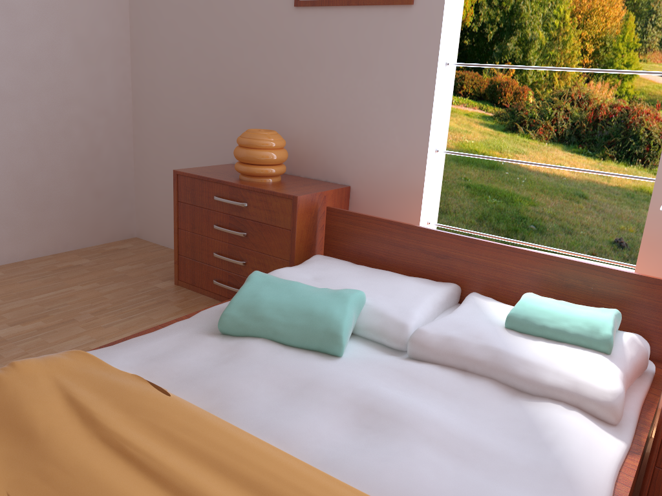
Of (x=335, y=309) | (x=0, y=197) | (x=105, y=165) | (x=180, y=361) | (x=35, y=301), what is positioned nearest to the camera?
(x=180, y=361)

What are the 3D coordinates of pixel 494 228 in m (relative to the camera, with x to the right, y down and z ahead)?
(1.28, -0.15, 4.49)

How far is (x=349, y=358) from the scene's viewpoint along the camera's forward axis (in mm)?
1733

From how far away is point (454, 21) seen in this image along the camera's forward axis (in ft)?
8.05

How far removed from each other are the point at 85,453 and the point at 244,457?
0.33 meters

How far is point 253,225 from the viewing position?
2.66 meters

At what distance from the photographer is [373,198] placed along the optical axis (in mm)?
2730

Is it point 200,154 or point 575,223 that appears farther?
point 575,223

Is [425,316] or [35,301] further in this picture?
[35,301]

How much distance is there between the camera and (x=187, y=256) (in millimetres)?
2985

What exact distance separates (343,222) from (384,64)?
2.39ft

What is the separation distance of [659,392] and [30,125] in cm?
321

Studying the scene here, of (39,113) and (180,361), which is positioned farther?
(39,113)

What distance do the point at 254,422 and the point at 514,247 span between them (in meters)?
1.22

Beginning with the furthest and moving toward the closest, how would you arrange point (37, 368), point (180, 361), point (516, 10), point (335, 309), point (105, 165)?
point (516, 10) > point (105, 165) > point (335, 309) > point (180, 361) > point (37, 368)

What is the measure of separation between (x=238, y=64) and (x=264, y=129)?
497 mm

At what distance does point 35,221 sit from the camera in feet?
10.8

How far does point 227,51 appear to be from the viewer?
3092 mm

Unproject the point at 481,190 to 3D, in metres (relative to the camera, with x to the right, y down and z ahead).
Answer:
(1.18, -0.45, 4.46)

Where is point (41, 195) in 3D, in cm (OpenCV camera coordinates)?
(-166, -30, 329)

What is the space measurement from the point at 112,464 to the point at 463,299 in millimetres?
1498

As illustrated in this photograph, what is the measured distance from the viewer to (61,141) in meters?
3.32

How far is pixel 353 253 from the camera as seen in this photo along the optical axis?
2553mm
